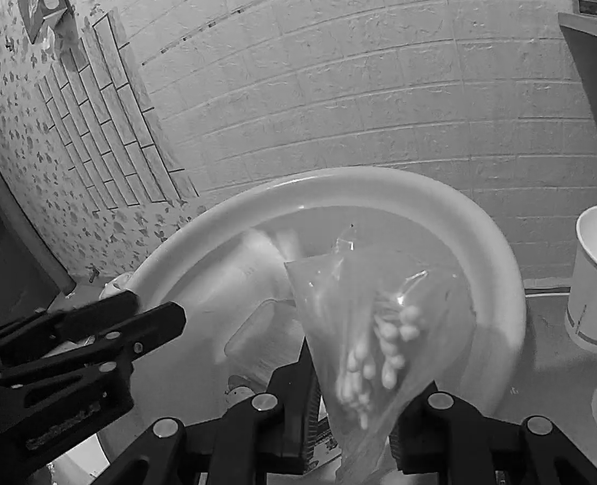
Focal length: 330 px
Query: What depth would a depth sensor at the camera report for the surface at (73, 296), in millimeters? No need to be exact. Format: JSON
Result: {"answer_mm": 1756}
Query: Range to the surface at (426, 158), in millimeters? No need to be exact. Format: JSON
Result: {"answer_mm": 604}
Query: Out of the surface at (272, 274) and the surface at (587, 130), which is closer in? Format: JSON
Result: {"answer": "surface at (272, 274)"}
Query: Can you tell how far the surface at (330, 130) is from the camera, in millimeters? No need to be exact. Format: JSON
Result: {"answer_mm": 641}
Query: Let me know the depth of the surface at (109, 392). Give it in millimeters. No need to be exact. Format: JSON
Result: {"answer_mm": 97}
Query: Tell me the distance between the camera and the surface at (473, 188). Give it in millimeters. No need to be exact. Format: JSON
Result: {"answer_mm": 604}
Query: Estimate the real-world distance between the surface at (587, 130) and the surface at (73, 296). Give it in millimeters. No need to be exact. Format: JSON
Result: {"answer_mm": 2482}
